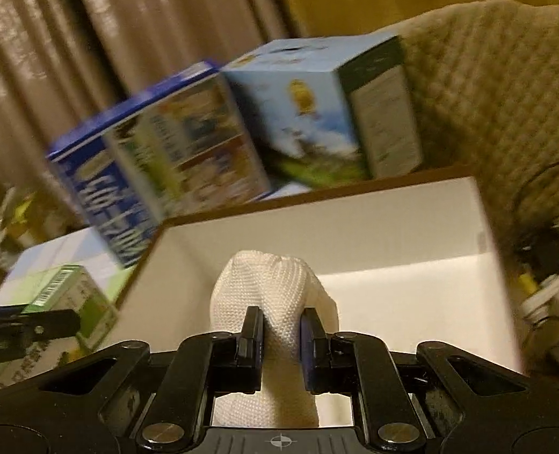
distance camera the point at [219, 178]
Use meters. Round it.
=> 0.61 m
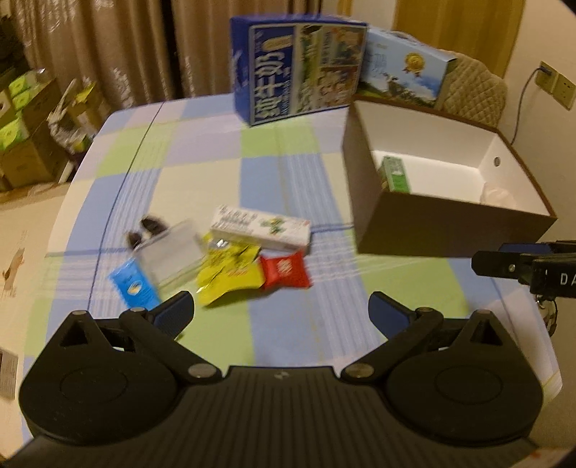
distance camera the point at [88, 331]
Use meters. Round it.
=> 0.07 m
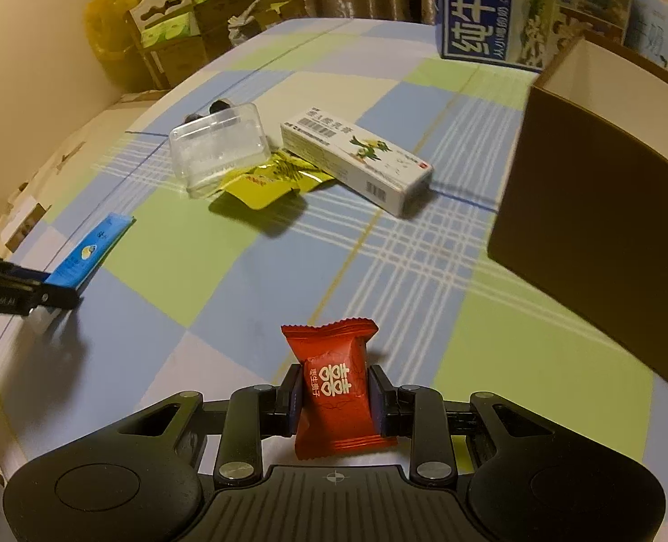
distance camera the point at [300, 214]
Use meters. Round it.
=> 0.24 m
